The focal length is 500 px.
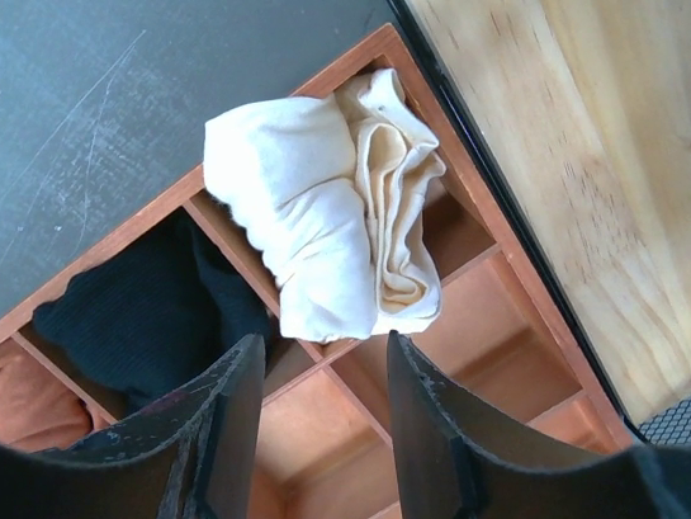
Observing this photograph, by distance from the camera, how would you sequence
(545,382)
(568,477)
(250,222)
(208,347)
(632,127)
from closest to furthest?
(568,477) → (250,222) → (208,347) → (632,127) → (545,382)

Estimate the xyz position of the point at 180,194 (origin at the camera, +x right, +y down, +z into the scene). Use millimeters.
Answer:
(-57, -22, 171)

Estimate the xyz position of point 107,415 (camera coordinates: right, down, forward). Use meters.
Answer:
(-0.097, 0.063, 0.196)

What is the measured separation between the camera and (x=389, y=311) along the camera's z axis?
0.603 feet

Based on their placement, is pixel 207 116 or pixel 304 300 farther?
pixel 207 116

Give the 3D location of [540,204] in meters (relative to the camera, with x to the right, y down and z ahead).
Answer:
(0.085, -0.024, 0.218)

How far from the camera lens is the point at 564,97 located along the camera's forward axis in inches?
8.01

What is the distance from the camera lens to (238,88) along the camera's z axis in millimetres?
204

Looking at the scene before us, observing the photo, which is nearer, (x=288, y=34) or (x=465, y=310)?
(x=288, y=34)

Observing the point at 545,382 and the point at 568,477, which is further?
the point at 545,382

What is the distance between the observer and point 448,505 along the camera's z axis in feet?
0.215

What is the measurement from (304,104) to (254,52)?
2.14 inches

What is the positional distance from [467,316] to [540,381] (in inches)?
1.80

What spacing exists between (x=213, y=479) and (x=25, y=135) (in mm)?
188

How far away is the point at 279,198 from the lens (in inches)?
6.44

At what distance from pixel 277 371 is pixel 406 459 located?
116 mm

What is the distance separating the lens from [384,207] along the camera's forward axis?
18.0 cm

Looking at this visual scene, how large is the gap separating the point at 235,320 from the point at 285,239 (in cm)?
4.1

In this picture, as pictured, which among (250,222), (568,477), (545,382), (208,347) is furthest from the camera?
(545,382)

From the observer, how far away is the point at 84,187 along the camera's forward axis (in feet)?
0.693

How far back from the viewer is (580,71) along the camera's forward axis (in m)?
0.201

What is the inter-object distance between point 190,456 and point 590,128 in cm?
20.6

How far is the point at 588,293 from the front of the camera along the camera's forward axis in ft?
0.776
